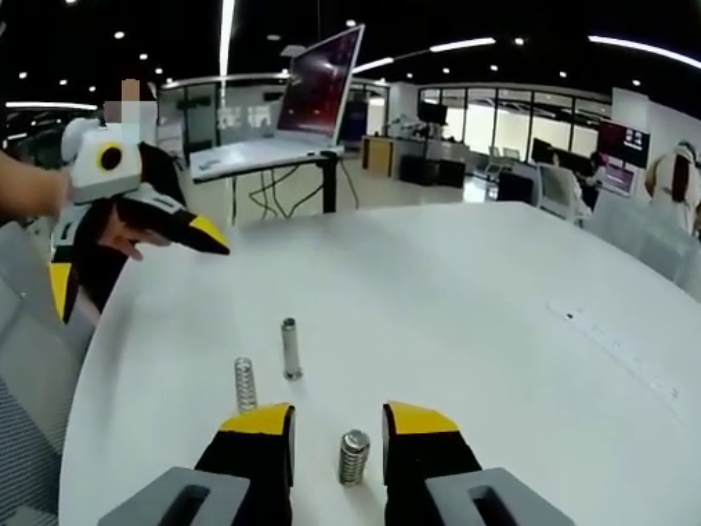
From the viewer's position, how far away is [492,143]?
16.790 feet

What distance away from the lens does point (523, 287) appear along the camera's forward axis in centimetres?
39.6

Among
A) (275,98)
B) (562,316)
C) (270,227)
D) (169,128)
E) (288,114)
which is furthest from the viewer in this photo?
(275,98)

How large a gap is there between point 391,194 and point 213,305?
159.03 inches

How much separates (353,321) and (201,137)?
18.863ft

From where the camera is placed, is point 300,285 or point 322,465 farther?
point 300,285

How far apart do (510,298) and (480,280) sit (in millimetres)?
57

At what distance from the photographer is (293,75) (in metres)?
0.636

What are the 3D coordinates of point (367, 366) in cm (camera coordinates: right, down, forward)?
(1.6, 9.2, 25.1)

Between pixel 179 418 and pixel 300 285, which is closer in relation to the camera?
pixel 179 418

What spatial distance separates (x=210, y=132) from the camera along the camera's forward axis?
15.467 feet

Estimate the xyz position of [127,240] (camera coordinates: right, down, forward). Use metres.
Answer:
(-0.248, -0.029, 0.259)

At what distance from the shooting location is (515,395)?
216 mm

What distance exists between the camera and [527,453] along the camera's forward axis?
0.161 meters

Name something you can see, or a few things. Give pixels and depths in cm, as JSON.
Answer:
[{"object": "sprung pin", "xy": [354, 457], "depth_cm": 13.3}]

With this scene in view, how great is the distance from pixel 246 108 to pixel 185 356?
5.740m

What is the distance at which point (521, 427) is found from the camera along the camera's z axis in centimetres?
18.5

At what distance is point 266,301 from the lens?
0.336m
